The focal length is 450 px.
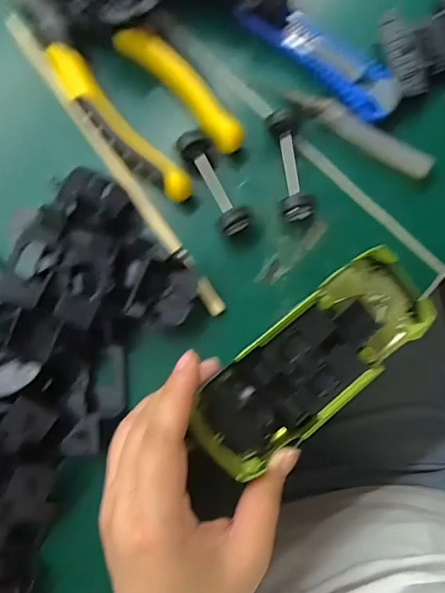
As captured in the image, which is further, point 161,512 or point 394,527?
point 394,527

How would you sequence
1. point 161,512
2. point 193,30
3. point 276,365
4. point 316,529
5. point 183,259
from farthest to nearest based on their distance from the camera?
1. point 316,529
2. point 193,30
3. point 183,259
4. point 276,365
5. point 161,512

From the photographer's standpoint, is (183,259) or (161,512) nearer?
(161,512)

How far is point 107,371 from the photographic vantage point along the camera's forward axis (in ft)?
0.856

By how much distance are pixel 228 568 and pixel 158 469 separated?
5.6 cm

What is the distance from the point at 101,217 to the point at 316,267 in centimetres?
11.6

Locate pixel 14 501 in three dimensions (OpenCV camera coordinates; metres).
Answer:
(-0.103, 0.103, 0.225)

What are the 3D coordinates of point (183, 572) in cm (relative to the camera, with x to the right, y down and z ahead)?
(-1.7, 11.7, 17.8)

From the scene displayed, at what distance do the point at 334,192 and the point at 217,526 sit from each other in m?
0.191

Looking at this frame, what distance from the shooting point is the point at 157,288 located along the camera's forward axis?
0.249 meters

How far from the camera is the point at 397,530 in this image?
305mm

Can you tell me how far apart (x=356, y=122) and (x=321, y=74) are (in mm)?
31

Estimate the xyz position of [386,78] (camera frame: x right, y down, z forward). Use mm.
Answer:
(90, -116, 257)

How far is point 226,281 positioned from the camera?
0.854 ft

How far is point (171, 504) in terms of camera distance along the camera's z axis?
0.183 meters

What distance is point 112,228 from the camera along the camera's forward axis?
24.9 centimetres

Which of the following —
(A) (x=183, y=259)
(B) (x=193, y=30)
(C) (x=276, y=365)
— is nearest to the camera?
(C) (x=276, y=365)

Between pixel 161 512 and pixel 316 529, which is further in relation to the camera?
pixel 316 529

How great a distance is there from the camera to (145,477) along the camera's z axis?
0.188 metres

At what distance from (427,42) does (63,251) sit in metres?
0.221

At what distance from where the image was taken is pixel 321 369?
0.220 metres

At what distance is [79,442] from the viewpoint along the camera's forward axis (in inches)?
9.45

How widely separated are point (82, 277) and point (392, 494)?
0.945 feet
